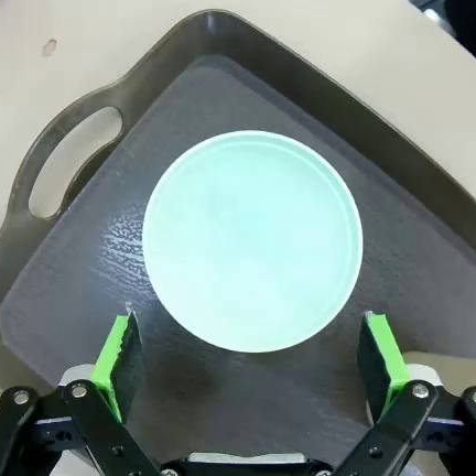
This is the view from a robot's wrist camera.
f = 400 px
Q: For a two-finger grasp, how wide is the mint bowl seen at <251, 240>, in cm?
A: ~11.2 cm
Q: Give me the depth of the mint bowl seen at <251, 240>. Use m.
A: ~0.205 m
